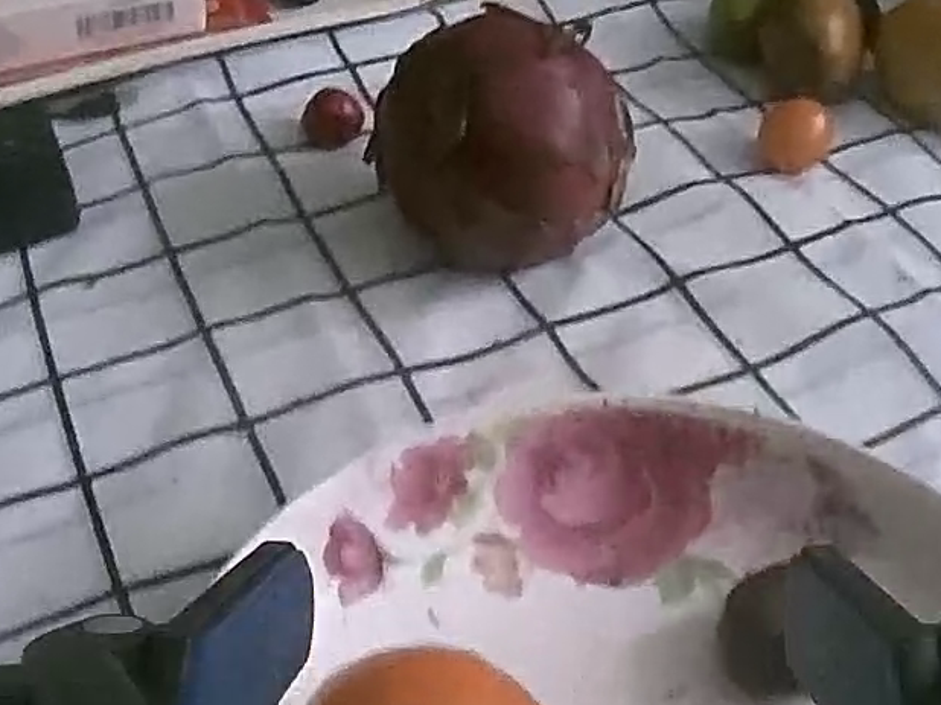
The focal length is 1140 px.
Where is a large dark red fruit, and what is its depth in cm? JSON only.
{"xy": [507, 148], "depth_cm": 31.1}
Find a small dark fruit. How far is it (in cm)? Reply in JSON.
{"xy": [751, 635], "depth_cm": 25.4}
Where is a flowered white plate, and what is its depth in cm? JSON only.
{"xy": [637, 513], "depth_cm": 27.3}
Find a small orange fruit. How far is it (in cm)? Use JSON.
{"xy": [792, 136], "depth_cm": 40.1}
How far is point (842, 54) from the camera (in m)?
0.426
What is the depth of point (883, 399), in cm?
32.6
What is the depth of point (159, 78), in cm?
42.0
